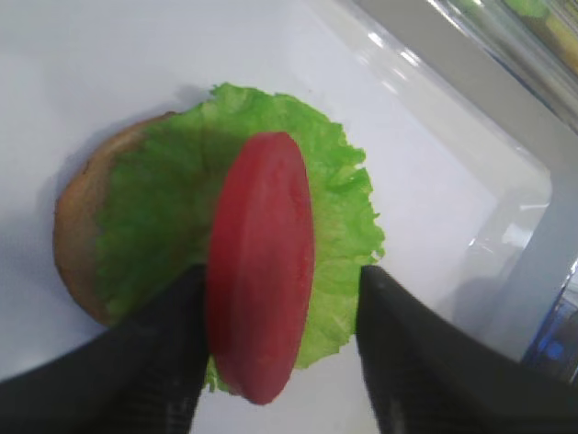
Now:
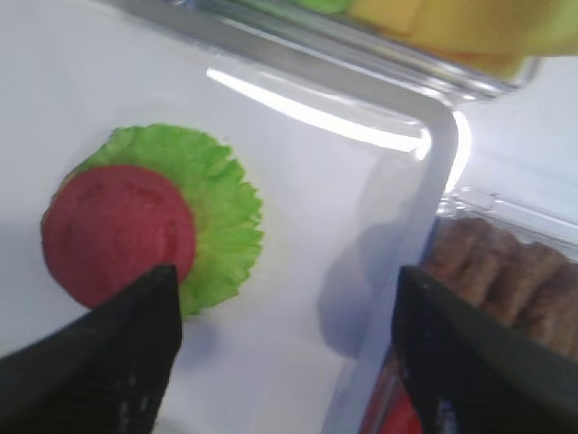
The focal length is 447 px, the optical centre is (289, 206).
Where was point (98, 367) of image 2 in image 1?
on the gripper
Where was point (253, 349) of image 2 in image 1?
[310, 415]
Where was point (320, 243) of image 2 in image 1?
[416, 290]
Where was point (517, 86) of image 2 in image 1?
out of view
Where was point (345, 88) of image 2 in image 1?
[492, 109]
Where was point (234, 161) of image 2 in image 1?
[362, 171]
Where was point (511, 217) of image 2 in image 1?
out of view
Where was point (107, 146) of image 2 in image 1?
[207, 110]
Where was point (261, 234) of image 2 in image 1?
hidden
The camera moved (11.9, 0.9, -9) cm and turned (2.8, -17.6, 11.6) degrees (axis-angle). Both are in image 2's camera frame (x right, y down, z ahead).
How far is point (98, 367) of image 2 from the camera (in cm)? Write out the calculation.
Match in image 1: it moves with the camera, so can't triangulate
Estimated depth ≈ 7.2 cm
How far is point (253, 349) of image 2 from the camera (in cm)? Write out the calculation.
Match in image 1: (310, 415)
Lens distortion: small
Corrected for the turn = (310, 415) rotated by (-2.8, 17.6, -11.6) degrees = (506, 436)
Parallax in x = 506 - 253 = 253 px
Pixels from centre = 506 - 289 = 217 px
Depth = (focal length * move right - pixels from centre * move ahead) / parallax = (447 * 11.9 - 217 * (-9)) / 253 = (5319.3 - (-1953)) / 253 = 7272.3 / 253 = 28.7 cm
